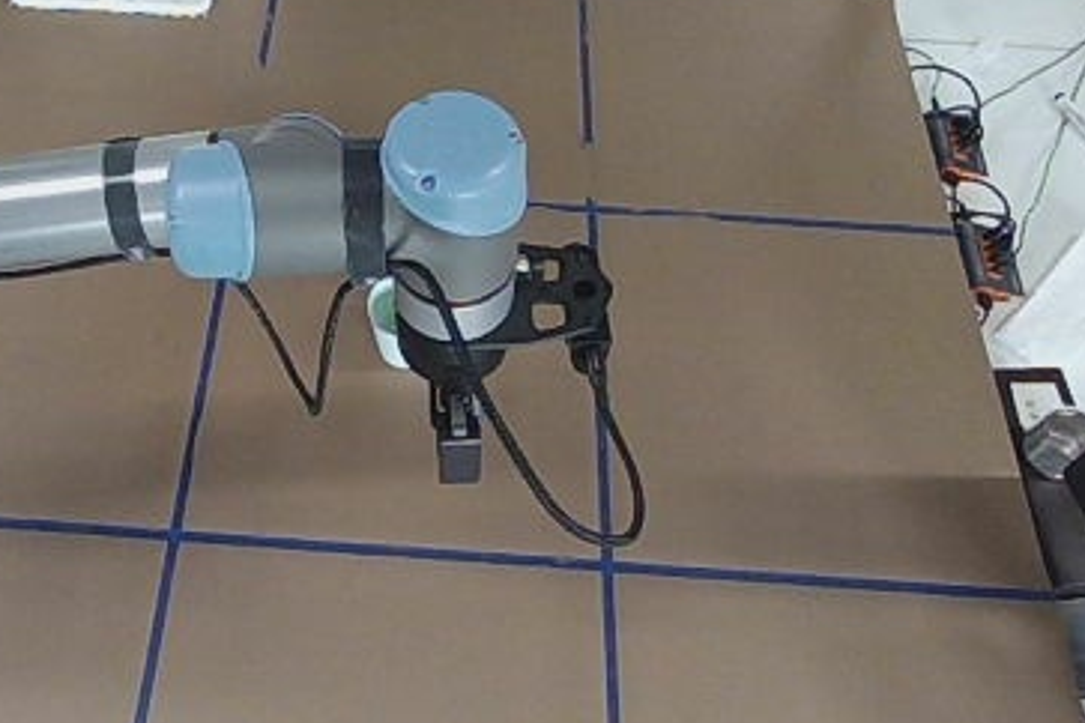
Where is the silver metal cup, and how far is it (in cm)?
(1053, 440), 108.3 cm
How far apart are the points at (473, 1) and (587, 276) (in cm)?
79.2
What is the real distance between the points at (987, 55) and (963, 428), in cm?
65.6
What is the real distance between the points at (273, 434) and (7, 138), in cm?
50.2
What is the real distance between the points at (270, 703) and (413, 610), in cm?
14.6
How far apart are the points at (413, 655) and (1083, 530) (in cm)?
65.4
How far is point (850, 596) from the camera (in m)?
0.990
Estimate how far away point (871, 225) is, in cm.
122.3
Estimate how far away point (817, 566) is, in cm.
100.5
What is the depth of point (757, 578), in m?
1.002
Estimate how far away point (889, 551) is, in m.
1.013
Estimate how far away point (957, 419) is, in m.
1.090
